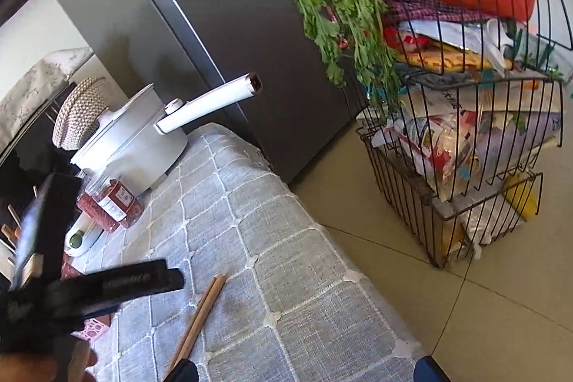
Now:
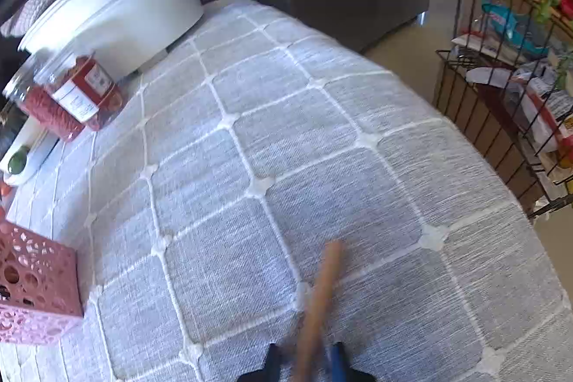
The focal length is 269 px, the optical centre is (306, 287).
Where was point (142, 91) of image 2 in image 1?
[151, 204]
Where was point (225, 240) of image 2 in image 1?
hidden
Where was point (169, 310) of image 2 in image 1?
[148, 314]
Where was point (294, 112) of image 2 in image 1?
[211, 214]
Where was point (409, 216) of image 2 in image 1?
[242, 255]
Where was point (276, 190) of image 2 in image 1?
[195, 255]
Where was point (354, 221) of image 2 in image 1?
[219, 263]
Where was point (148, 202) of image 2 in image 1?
hidden
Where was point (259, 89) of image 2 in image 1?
[201, 203]
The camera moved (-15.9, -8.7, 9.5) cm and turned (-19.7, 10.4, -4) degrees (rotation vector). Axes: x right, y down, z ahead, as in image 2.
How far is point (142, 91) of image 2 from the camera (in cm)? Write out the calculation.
In image 1: (151, 204)
Lens distortion: too large to triangulate
Depth by eye: about 19.2 cm
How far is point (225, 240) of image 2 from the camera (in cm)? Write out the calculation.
In image 1: hidden, so can't triangulate
Depth by eye: about 14.5 cm
